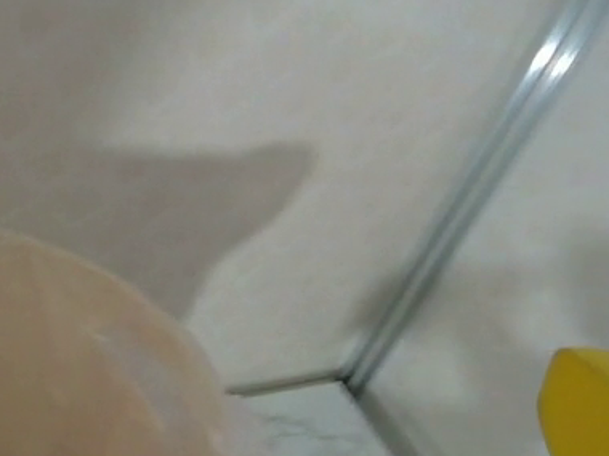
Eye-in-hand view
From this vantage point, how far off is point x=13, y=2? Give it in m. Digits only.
0.336
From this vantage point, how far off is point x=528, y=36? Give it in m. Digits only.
0.623
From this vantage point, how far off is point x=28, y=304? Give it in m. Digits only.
0.374
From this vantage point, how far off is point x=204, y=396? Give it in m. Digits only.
0.307
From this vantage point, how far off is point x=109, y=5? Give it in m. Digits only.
0.369
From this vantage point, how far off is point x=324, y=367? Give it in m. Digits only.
0.830
